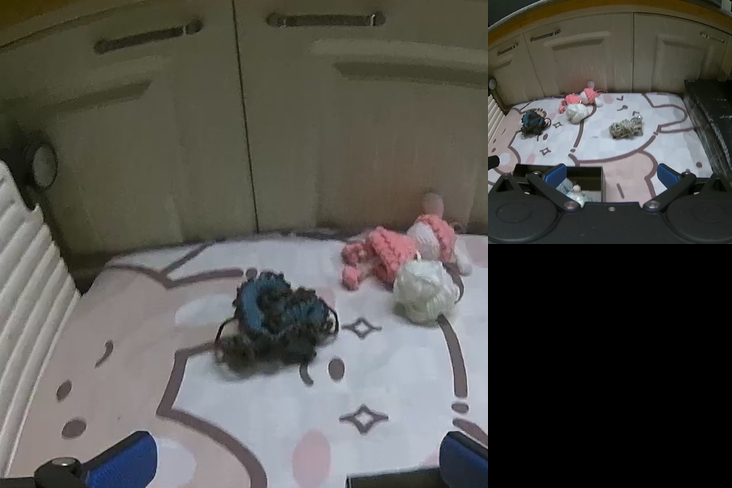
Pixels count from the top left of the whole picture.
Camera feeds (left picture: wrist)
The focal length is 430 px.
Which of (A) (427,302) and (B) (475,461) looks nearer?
(B) (475,461)

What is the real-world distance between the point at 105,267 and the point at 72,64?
0.249 meters

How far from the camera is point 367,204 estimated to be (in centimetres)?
47.3

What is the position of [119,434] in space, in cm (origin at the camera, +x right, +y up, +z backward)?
(-10.6, -15.0, -31.7)

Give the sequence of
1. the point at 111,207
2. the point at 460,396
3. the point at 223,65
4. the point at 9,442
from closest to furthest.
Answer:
the point at 460,396, the point at 9,442, the point at 223,65, the point at 111,207

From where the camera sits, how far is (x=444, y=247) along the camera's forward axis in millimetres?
413

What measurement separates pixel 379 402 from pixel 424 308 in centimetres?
10.4

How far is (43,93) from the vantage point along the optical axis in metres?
0.409

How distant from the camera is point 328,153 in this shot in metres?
0.442

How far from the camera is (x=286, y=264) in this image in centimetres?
45.7

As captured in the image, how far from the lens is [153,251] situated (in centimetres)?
51.4

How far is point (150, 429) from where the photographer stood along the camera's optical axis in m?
0.316

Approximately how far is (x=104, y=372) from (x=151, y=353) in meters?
0.049

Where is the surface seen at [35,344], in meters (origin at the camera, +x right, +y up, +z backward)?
(-0.216, -0.091, -0.395)

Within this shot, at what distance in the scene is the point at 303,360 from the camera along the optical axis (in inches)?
13.85

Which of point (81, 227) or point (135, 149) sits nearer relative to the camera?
point (135, 149)

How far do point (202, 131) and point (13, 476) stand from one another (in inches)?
14.84
